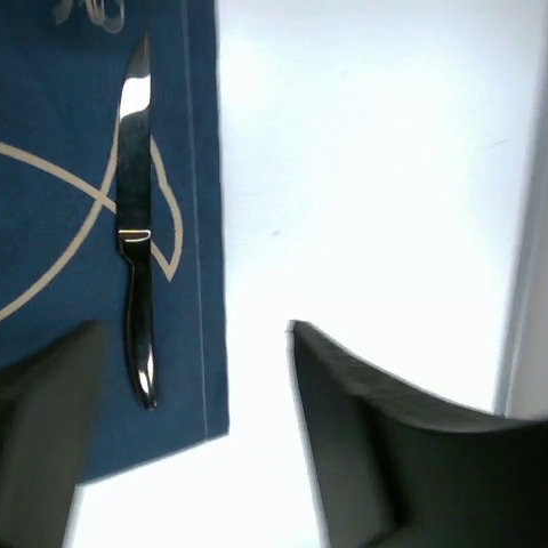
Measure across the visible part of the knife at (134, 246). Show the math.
Real size ≈ 19.9 cm
Edge pixels: (131, 56), (138, 399)
Apparent size = √((138 − 131)² + (399 − 56)²) = 343 px
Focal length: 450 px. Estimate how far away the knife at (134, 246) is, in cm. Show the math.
Distance from the camera = focal length × real size / apparent size = 450 × 19.9 / 343 = 26.1 cm
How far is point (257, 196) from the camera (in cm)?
29.1
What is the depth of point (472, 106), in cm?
36.2
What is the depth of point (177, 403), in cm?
29.8
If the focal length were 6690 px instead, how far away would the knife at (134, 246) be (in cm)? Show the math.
Distance from the camera = focal length × real size / apparent size = 6690 × 19.9 / 343 = 388.1 cm
